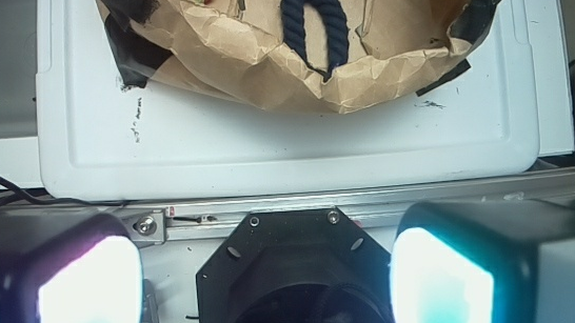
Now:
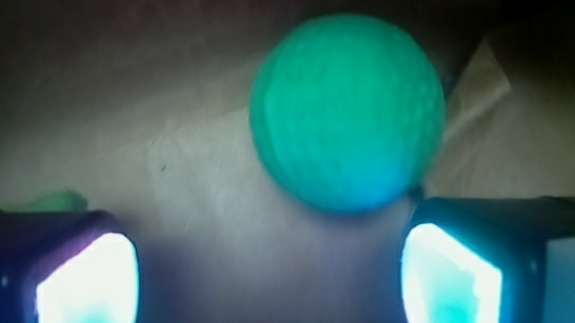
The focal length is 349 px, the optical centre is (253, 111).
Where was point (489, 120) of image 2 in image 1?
out of view
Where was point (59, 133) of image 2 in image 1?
out of view
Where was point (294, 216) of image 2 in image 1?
out of view
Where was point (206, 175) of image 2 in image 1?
out of view
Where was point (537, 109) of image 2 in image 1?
out of view
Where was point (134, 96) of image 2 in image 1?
out of view
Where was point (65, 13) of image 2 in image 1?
out of view
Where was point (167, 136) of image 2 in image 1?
out of view
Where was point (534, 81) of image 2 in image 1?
out of view
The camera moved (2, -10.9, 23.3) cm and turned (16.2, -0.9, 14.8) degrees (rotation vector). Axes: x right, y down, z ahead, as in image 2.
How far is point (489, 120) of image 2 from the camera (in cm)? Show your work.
Match in image 1: out of view, so can't triangulate
Depth: about 8.9 cm
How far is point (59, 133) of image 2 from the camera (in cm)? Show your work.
Match in image 1: out of view, so can't triangulate
Depth: about 9.8 cm
